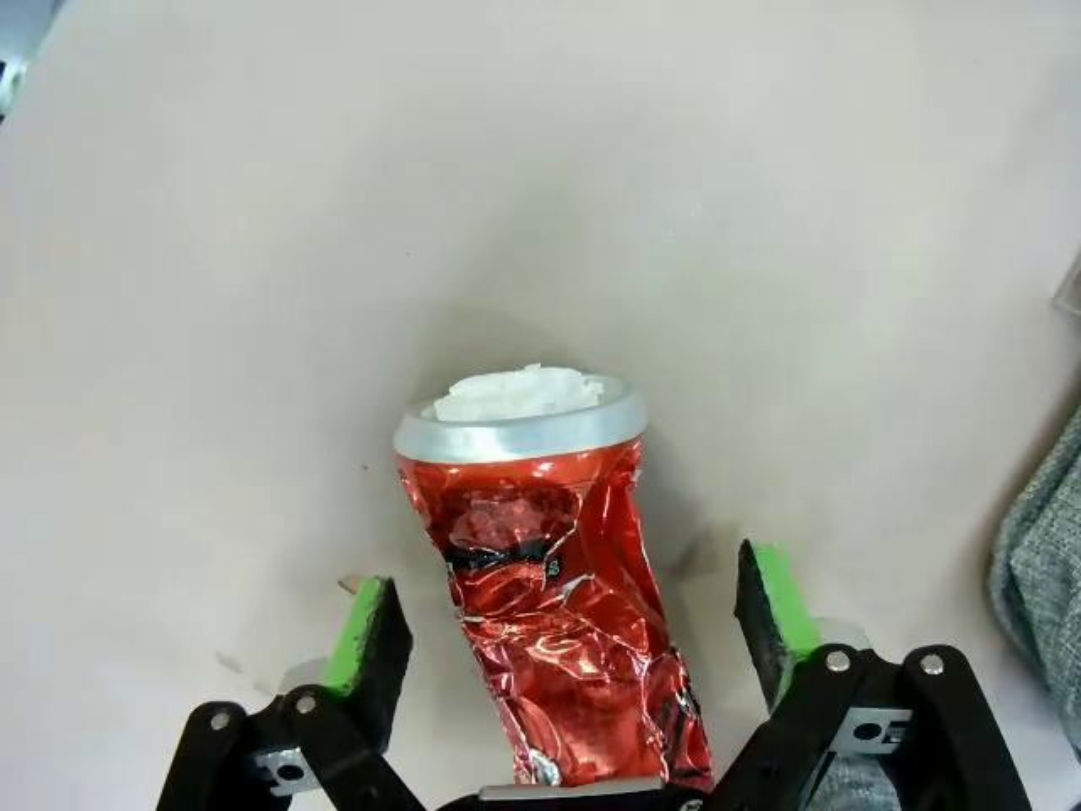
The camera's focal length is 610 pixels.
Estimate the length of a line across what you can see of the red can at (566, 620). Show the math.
Physical size ≈ 4.2 cm
Edges: (469, 643), (660, 598)
Size in the image = sqrt((660 - 469)^2 + (643 - 598)^2) = 196 px
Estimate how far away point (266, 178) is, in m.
0.131
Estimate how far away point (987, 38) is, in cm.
11.7
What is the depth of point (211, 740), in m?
0.082
